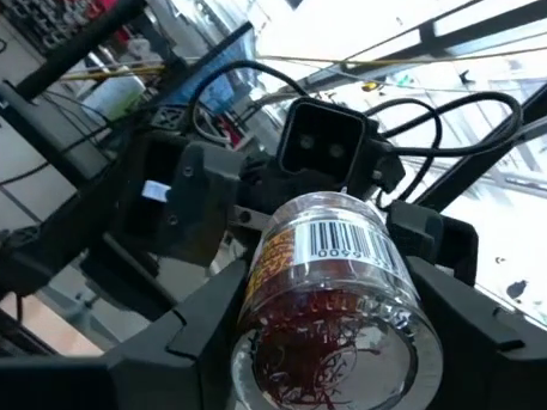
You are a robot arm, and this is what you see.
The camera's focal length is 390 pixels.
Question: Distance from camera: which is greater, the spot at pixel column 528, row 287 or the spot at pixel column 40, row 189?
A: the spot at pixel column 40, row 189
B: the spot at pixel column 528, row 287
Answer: B

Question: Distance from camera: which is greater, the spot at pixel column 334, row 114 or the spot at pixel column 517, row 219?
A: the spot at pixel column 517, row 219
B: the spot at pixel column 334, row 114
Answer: A

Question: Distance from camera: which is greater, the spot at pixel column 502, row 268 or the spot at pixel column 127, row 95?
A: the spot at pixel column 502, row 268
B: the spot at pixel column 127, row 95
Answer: A

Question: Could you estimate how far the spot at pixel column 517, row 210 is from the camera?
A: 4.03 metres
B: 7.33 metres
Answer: A

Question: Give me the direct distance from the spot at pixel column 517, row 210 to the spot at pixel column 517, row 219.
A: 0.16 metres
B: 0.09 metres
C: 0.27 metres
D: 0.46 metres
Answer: B

